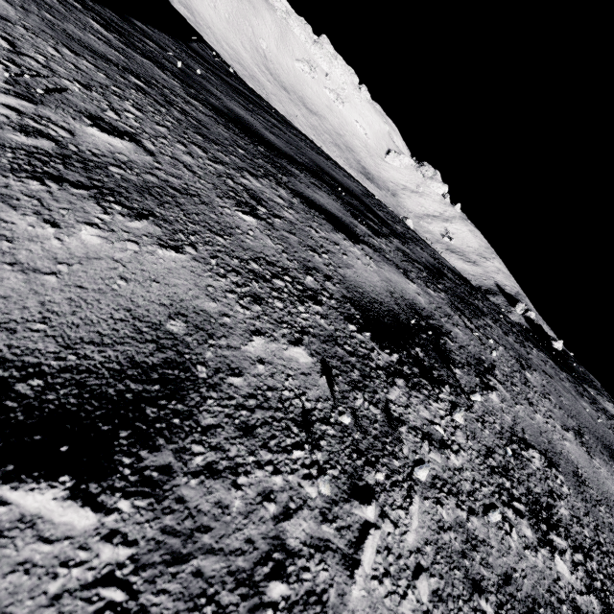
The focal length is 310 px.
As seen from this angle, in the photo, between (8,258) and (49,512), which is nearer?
(49,512)

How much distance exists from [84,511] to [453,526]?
3.21 feet

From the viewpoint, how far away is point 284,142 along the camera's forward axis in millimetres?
3539

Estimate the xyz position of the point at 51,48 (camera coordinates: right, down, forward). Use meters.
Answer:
(-1.08, -1.09, 1.29)

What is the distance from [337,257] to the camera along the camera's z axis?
5.83 ft

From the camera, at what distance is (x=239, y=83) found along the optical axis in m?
5.74

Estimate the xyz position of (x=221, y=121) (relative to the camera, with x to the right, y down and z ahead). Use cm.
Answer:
(-64, -137, 227)

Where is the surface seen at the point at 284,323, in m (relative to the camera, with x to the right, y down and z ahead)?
(-0.08, 0.06, 1.06)

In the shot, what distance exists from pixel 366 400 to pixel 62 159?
3.99 ft

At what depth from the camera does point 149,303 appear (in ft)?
2.54

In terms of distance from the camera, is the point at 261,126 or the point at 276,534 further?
the point at 261,126

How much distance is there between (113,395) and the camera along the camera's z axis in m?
0.60

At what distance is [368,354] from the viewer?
4.22 ft

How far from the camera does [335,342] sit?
1.19 meters

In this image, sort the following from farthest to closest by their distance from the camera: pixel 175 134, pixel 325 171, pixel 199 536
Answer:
1. pixel 325 171
2. pixel 175 134
3. pixel 199 536

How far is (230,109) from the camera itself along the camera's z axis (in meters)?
2.89

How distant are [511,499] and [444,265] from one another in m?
4.19

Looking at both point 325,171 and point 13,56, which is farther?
point 325,171

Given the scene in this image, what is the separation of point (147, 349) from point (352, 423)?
2.05 feet

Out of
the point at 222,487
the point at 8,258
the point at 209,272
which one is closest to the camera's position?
the point at 222,487

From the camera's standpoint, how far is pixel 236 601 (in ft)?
1.68

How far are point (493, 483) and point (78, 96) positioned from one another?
2.24 metres

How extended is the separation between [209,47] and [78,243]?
8638mm
